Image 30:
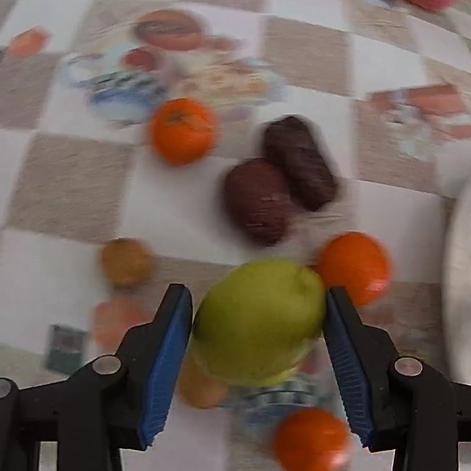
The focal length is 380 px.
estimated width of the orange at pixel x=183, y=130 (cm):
3.6
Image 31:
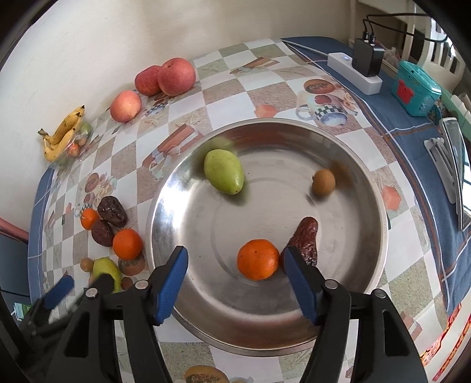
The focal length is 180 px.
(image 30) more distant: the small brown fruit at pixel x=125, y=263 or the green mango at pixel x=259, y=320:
small brown fruit
